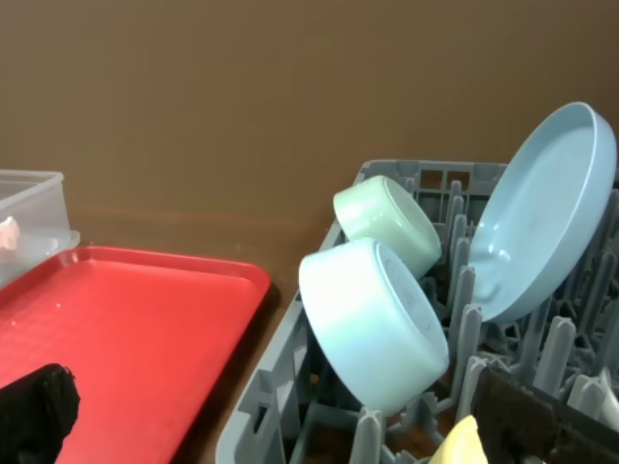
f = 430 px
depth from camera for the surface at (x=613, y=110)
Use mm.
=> 517
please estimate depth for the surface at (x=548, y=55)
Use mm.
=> 508
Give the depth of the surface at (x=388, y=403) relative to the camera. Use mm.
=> 253
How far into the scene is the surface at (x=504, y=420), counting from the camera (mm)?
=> 87
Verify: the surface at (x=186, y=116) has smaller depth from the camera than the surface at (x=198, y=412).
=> nope
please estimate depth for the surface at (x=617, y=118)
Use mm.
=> 519
